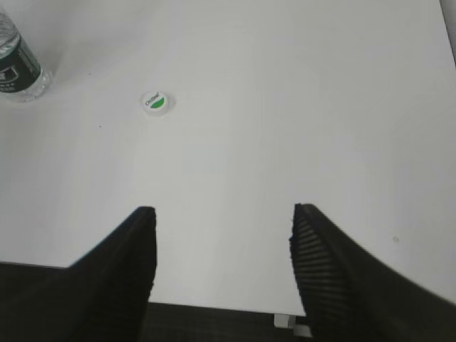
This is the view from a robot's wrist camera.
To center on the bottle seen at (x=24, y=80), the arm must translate left.
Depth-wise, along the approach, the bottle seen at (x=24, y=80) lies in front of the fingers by 0.304 meters.
